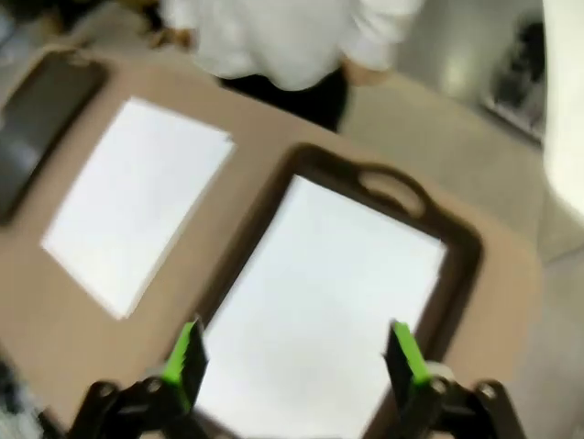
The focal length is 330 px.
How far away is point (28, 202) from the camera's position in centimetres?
46.4

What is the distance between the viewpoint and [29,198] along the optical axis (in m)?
0.47

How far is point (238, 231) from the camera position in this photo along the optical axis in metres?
0.42

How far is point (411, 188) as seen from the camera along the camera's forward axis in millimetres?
403

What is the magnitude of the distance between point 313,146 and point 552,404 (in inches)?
62.13

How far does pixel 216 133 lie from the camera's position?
0.47 metres

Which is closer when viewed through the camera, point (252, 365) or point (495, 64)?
point (252, 365)

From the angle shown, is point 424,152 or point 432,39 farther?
point 432,39

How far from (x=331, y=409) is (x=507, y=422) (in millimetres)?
326

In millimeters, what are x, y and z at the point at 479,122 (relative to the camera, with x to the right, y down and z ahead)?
(994, -518, 1509)

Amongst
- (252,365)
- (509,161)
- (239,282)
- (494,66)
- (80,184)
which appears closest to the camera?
(252,365)

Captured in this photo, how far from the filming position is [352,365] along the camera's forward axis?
35.8 cm

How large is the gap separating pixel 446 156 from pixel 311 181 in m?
1.27

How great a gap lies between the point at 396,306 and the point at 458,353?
0.11 m

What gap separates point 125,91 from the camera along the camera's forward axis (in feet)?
1.70

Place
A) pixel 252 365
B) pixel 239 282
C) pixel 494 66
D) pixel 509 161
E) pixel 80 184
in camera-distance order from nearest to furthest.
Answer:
pixel 252 365, pixel 239 282, pixel 80 184, pixel 509 161, pixel 494 66

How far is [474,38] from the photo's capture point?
170.7 cm

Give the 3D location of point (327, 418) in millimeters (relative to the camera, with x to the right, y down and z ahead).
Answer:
(42, 232, 338)

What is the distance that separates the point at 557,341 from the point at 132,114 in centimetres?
174.2

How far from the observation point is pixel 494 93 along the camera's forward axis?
60.36 inches

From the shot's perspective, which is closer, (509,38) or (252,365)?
(252,365)

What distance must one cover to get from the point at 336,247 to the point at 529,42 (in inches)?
64.16

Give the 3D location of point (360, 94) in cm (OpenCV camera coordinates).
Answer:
(34.8, -63.7, 157.8)
